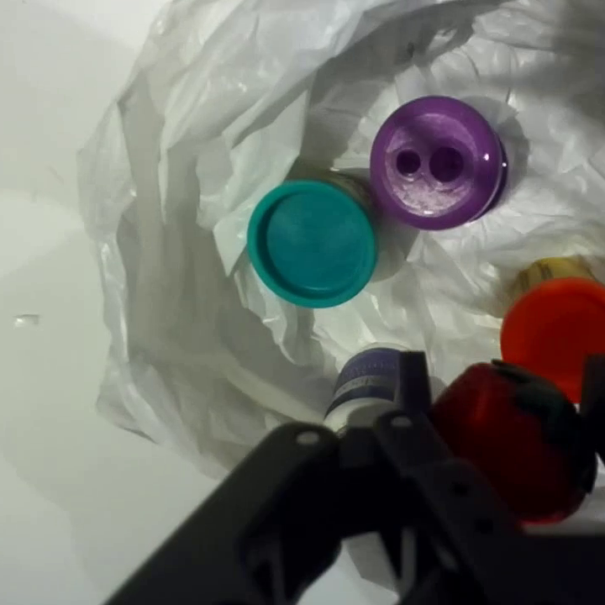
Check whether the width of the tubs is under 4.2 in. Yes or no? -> Yes.
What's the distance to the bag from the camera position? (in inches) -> ~9.8 in.
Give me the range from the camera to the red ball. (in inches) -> ~5.7 in.
